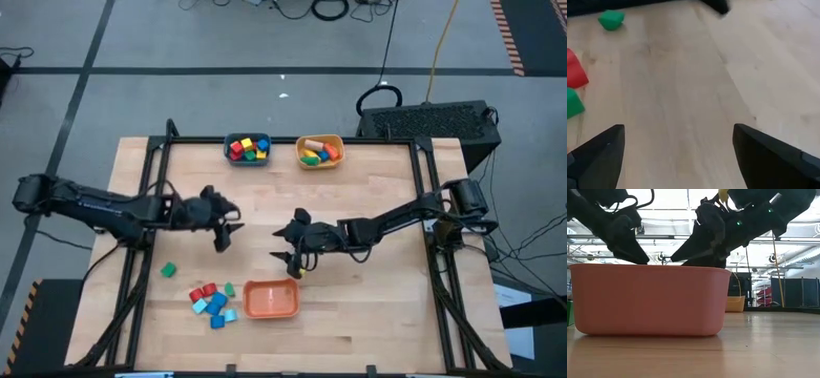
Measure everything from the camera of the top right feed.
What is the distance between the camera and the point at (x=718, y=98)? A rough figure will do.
Maybe 11 in.
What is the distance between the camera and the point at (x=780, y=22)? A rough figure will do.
Maybe 15 in.
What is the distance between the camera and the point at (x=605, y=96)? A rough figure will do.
Maybe 11 in.
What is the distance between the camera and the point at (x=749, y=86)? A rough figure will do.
Maybe 11 in.
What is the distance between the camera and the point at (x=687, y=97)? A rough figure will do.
Maybe 11 in.
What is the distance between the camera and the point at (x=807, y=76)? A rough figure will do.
Maybe 12 in.
